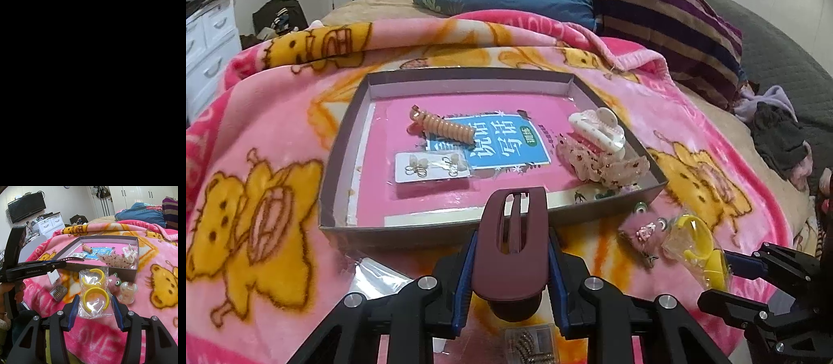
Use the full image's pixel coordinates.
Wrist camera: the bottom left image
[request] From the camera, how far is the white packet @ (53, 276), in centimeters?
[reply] 27.2 centimeters
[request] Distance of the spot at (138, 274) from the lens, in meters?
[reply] 0.206 meters
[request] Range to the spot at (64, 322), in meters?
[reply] 0.066 meters
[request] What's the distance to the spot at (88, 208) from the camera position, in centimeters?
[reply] 245.1 centimeters
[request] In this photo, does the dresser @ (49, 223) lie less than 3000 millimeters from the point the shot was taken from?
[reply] yes
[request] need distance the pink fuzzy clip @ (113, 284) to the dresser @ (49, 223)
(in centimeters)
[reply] 160.3 centimeters
